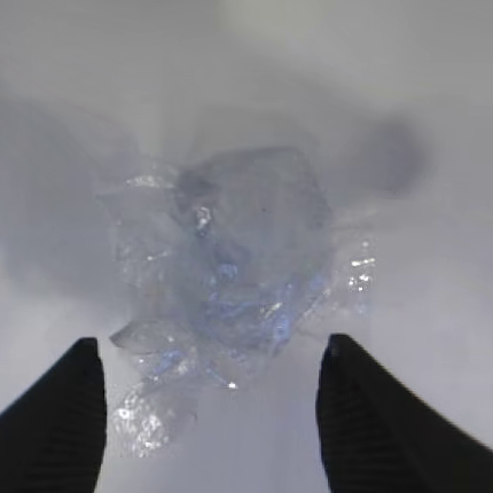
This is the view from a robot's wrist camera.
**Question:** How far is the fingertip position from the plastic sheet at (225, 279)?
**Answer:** 2.2 inches

